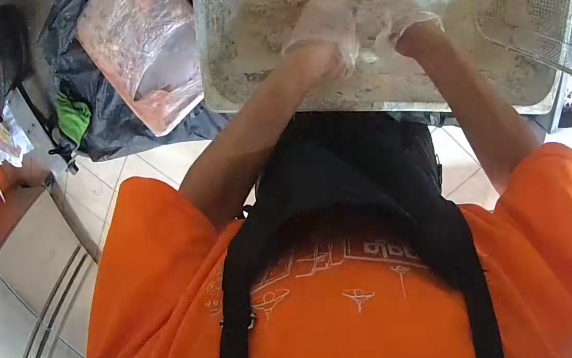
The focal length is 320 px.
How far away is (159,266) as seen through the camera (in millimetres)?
258

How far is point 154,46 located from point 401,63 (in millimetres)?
444

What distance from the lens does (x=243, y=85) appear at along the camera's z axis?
1.460 ft

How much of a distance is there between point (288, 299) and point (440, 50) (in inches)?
12.16

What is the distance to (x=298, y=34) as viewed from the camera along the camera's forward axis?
0.36m

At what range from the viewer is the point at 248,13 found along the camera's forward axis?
468mm

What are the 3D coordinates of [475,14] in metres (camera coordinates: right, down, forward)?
(0.305, -0.271, 0.413)

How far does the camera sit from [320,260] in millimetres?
231

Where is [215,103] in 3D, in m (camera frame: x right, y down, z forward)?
(-0.099, -0.099, 0.425)

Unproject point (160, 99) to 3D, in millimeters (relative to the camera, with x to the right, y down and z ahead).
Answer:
(-251, -144, 582)

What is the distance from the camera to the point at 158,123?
1.986 ft

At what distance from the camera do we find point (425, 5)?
0.42 metres

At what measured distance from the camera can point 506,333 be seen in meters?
0.15

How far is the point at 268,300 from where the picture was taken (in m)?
0.21
